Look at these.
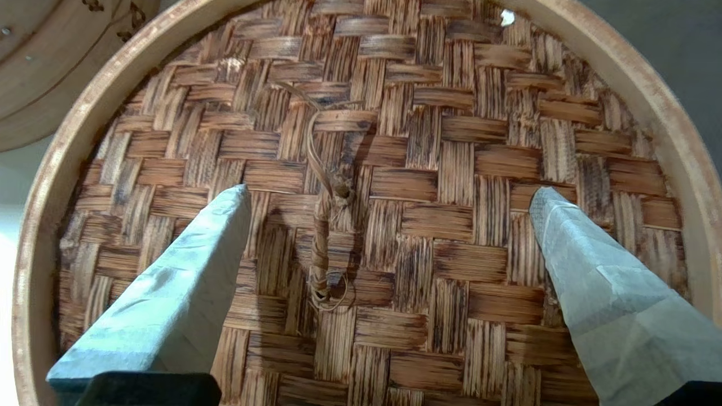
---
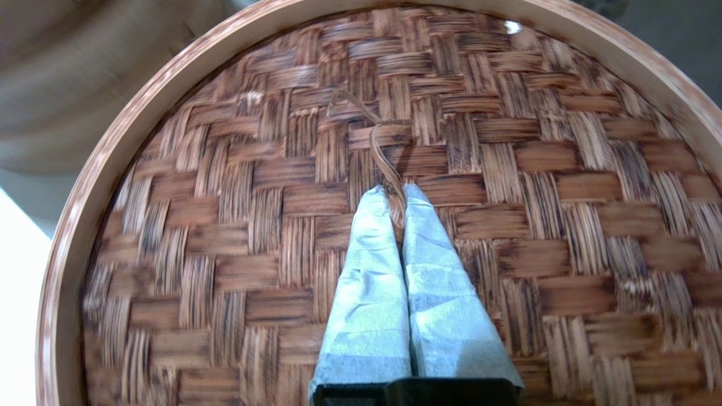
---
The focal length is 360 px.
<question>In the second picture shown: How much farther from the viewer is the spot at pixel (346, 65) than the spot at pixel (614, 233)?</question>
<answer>around 4.8 cm</answer>
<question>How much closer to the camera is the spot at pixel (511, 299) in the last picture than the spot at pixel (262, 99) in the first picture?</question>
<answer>3.4 cm</answer>
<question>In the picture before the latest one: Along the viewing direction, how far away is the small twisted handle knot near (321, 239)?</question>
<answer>around 14.2 cm</answer>
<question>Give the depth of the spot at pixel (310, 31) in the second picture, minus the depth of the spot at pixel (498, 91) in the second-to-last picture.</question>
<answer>4.3 cm</answer>
